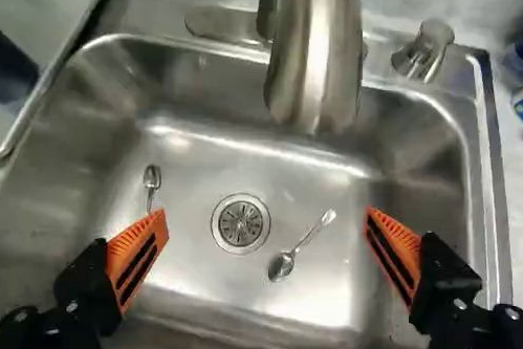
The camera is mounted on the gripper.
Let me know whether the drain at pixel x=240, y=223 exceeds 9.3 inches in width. No.
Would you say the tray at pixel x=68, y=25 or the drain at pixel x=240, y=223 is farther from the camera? The drain is deeper.
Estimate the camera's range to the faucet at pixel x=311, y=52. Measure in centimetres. Maybe 11.4 centimetres.
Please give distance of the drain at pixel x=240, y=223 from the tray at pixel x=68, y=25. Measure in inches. Roughly 16.4 inches in a straight line.
